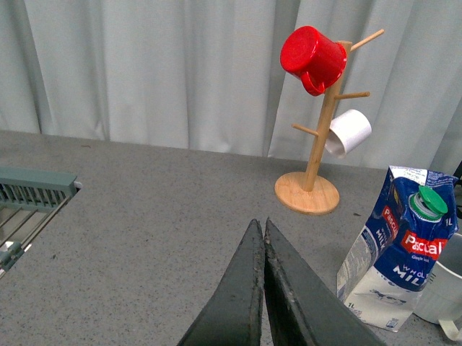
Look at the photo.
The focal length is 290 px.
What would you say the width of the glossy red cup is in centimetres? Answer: 9 cm
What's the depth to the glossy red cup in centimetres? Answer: 38 cm
